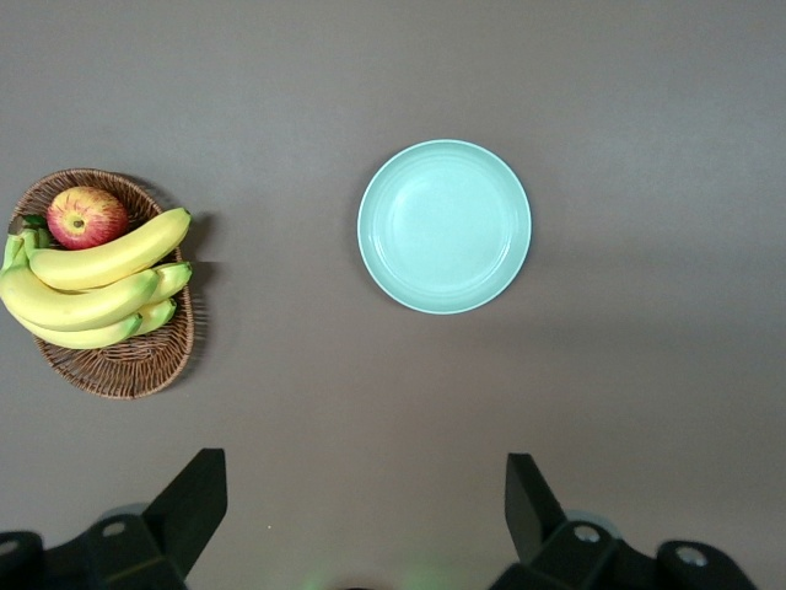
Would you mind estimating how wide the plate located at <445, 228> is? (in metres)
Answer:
roughly 0.200 metres
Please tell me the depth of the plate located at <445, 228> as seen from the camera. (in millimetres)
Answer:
roughly 566 millimetres
